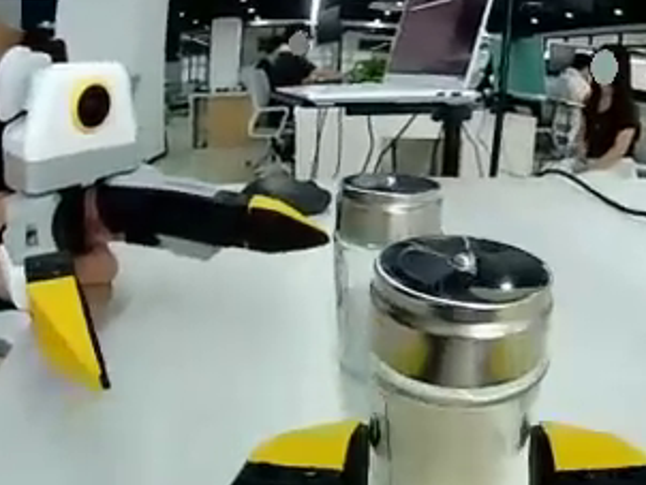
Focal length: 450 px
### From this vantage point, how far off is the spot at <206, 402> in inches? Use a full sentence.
The range from the camera to the spot at <206, 402> is 7.6 in.

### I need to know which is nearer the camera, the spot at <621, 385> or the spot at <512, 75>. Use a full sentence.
Depth-wise, of the spot at <621, 385> and the spot at <512, 75>, the nearer is the spot at <621, 385>.

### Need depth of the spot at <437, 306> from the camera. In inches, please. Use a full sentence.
In camera coordinates, the spot at <437, 306> has a depth of 3.6 in.

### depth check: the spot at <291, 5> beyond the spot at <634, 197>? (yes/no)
yes

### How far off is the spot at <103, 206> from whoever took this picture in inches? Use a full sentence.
The spot at <103, 206> lies at roughly 9.4 in from the camera.

